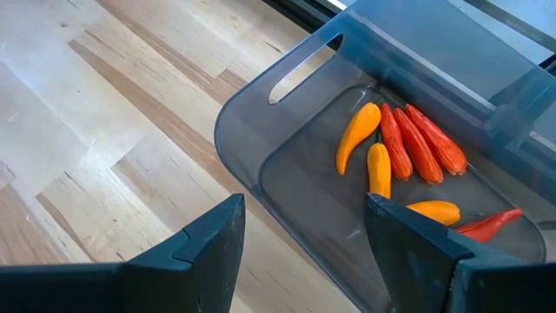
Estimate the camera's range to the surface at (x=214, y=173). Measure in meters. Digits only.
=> 0.199
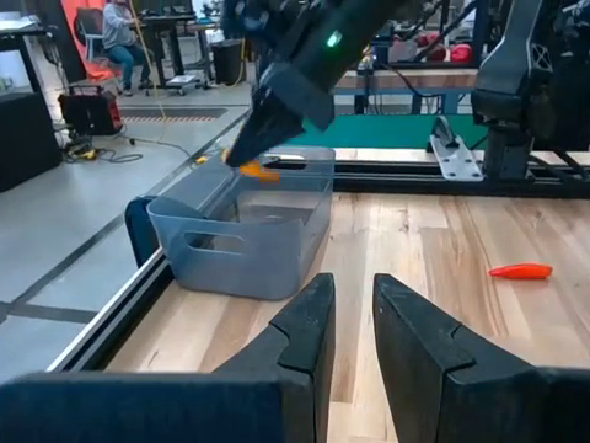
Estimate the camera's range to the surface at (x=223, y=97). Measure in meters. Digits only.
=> 5.186
